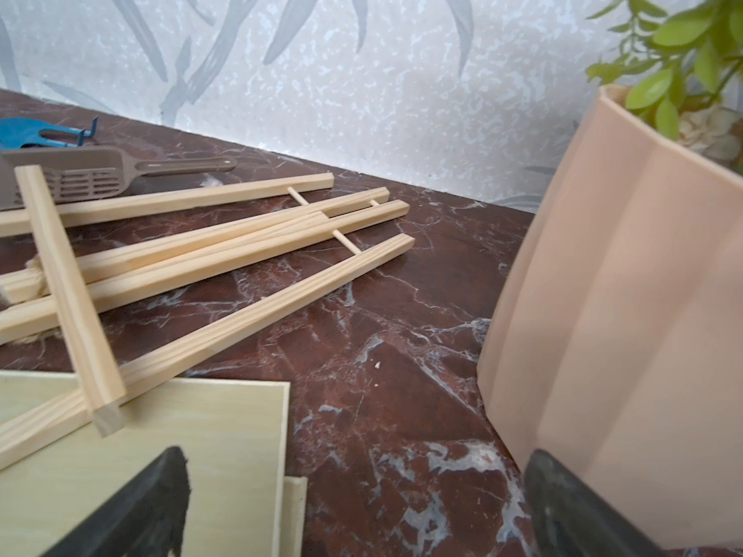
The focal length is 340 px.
Input: How much do the fingers need to go left or right to get in line with the board seen at column 225, row 419?
Output: left: 7.3 centimetres
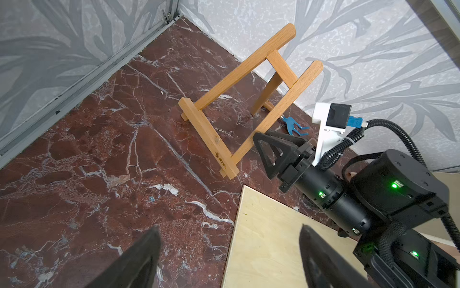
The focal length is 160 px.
Input: How much do the fingers need to go left or right to get in line with the pale wooden board seen at column 264, row 260?
Output: right: 7.7 centimetres
